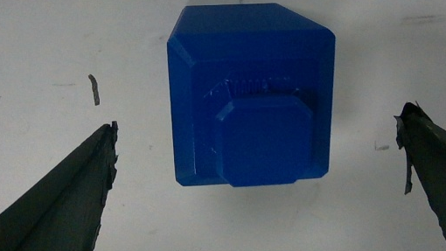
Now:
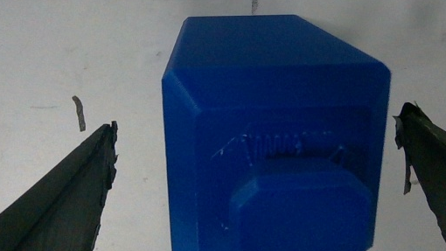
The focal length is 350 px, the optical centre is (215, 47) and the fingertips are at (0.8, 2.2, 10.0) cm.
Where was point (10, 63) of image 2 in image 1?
[36, 47]
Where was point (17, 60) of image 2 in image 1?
[42, 45]
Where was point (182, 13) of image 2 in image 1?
[180, 3]
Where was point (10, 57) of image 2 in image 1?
[36, 42]
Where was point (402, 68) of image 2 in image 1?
[369, 48]
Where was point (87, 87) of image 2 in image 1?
[100, 66]
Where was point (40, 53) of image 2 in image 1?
[61, 39]
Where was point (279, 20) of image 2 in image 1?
[261, 6]
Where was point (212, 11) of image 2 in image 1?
[206, 1]
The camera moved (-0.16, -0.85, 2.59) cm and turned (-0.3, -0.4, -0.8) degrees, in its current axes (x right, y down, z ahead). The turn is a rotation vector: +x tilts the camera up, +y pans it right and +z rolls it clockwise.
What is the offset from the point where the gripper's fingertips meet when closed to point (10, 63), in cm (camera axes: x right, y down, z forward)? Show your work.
Same point in image 1: (36, 47)
Lens distortion: small
Corrected for the turn = (36, 47) rotated by (0.3, 0.4, 0.8) degrees = (39, 43)
Shift in x = 39 − 10 = 29 px
Pixels from centre = 39 − 215 = -176 px
Depth = (focal length × move right − pixels from centre × move ahead) / shift = (350 × (-0.16) − (-176) × 2.59) / 29 = (-56 − (-455.84)) / 29 = 399.84 / 29 = 13.8 cm
Right of the camera = (x − centre x) × depth / focal length = (10 − 215) × 13.8 / 350 = -8.1 cm
Down from the camera = (y − centre y) × depth / focal length = (63 − 47) × 13.8 / 350 = 0.6 cm
From the fingertips = (right, down, depth) − fingertips = (-8.1, 0.6, 13.8) − (0.8, 2.2, 10.0) = (-8.9, -1.6, 3.8) cm
If I closed now, would that point be between the fingertips? no
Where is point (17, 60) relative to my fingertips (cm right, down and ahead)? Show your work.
Same point in image 1: (42, 45)
Lens distortion: small
Corrected for the turn = (42, 45) rotated by (0.3, 0.4, 0.8) degrees = (45, 41)
Shift in x = 45 − 17 = 28 px
Pixels from centre = 45 − 215 = -170 px
Depth = (focal length × move right − pixels from centre × move ahead) / shift = (350 × (-0.16) − (-170) × 2.59) / 28 = (-56 − (-440.3)) / 28 = 384.3 / 28 = 13.7 cm
Right of the camera = (x − centre x) × depth / focal length = (17 − 215) × 13.7 / 350 = -7.8 cm
Down from the camera = (y − centre y) × depth / focal length = (60 − 47) × 13.7 / 350 = 0.5 cm
From the fingertips = (right, down, depth) − fingertips = (-7.8, 0.5, 13.7) − (0.8, 2.2, 10.0) = (-8.6, -1.7, 3.7) cm
If I closed now, would that point be between the fingertips? no
